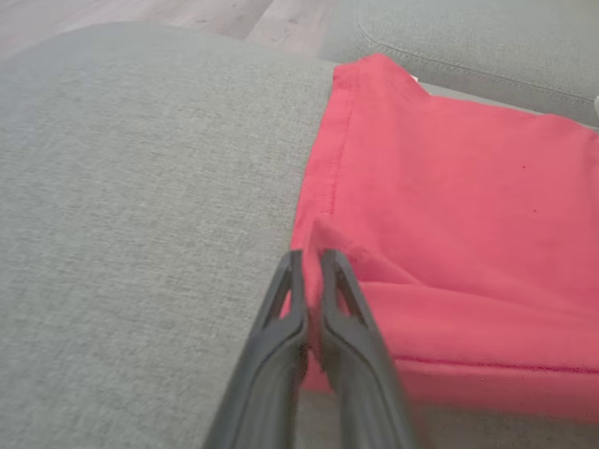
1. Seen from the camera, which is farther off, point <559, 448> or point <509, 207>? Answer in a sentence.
Of point <559, 448> and point <509, 207>, the camera is farther from point <509, 207>.
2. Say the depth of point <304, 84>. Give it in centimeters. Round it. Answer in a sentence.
The distance between the lens and point <304, 84> is 30 cm.
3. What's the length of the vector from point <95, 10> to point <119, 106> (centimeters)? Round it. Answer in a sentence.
From point <95, 10> to point <119, 106> it is 119 cm.
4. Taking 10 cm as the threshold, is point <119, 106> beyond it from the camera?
yes
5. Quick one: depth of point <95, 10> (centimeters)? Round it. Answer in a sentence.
The estimated depth of point <95, 10> from the camera is 120 cm.
